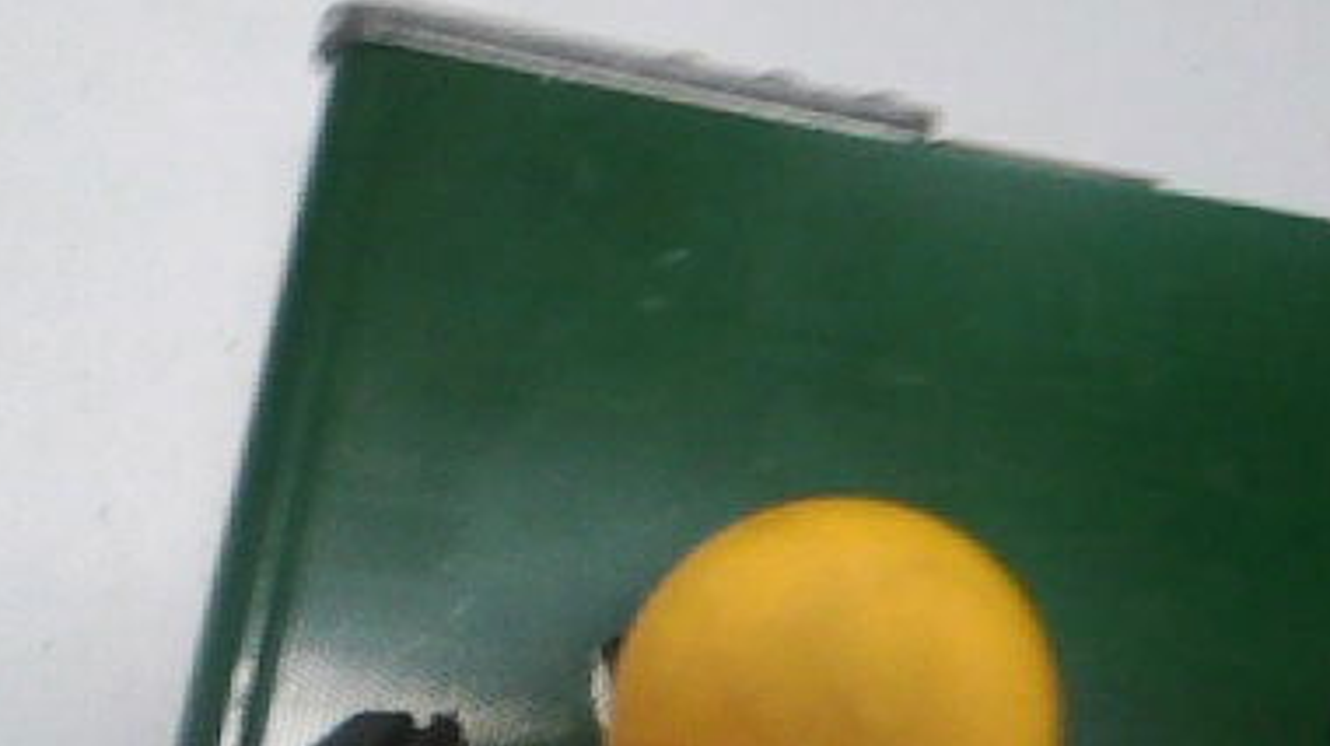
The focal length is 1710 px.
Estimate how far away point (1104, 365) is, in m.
0.229
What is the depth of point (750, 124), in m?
0.225
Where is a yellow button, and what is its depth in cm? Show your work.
Location: (838, 681)
Edges: (610, 731), (1058, 731)
Apparent size = 1058 - 610 = 448 px
Real size: about 4.2 cm
Depth = focal length * real size / apparent size = 1710 * 4.2 / 448 = 16.0 cm
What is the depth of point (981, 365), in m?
0.226
